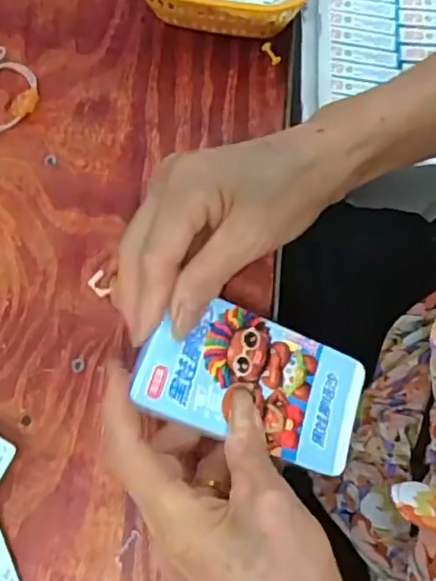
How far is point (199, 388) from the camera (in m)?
0.307
